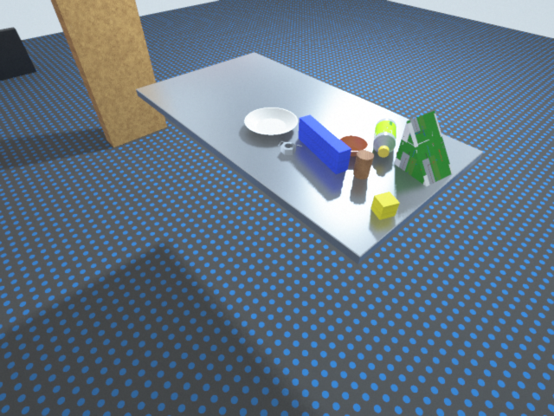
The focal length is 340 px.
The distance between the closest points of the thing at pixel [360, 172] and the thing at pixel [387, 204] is 0.10 meters.
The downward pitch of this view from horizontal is 44 degrees.
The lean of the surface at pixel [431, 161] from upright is 41 degrees.
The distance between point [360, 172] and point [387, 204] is 0.15 meters.
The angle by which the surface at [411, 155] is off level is 89 degrees.
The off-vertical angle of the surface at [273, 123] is 90 degrees.
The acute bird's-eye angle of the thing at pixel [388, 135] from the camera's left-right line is 74 degrees.
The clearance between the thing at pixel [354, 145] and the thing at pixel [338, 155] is 0.02 meters.
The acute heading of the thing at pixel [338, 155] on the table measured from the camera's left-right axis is 62 degrees.
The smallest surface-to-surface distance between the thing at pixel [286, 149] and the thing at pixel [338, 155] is 0.04 meters.
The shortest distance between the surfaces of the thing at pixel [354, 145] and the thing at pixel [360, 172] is 0.04 meters.
